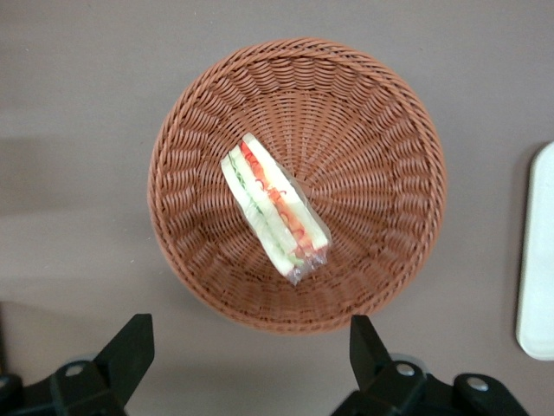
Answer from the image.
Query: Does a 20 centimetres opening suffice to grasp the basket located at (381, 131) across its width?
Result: no
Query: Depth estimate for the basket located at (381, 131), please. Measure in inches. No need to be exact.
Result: about 14 inches
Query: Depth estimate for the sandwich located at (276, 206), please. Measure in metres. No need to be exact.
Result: about 0.28 metres
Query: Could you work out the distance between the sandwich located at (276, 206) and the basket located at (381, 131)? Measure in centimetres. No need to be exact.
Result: about 15 centimetres
